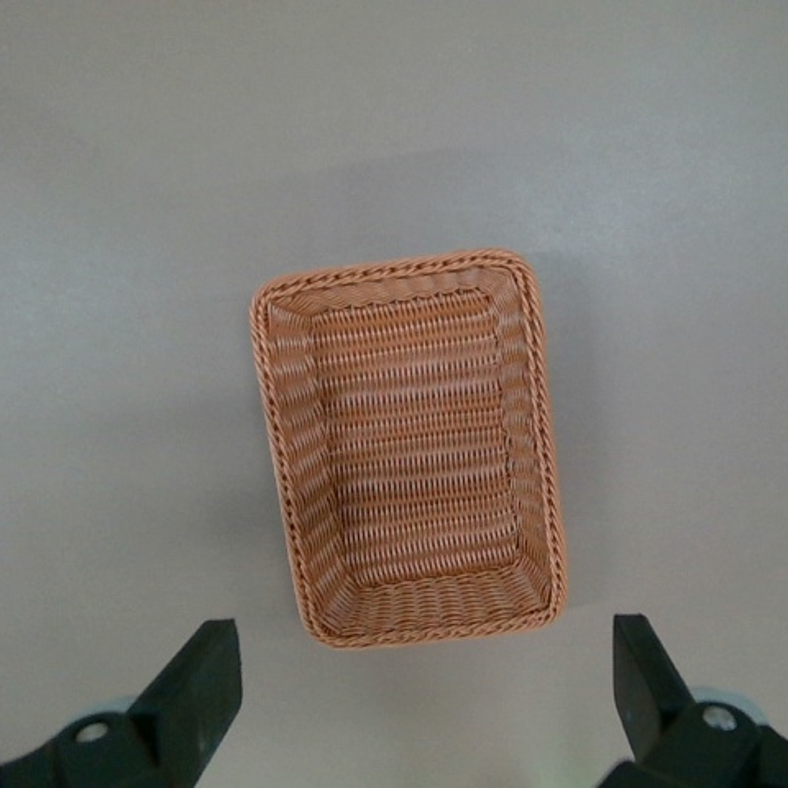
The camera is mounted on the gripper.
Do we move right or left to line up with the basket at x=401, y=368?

left

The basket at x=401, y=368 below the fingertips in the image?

no

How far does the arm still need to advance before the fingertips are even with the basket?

0.441 metres

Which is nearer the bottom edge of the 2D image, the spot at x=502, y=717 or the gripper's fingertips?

the spot at x=502, y=717

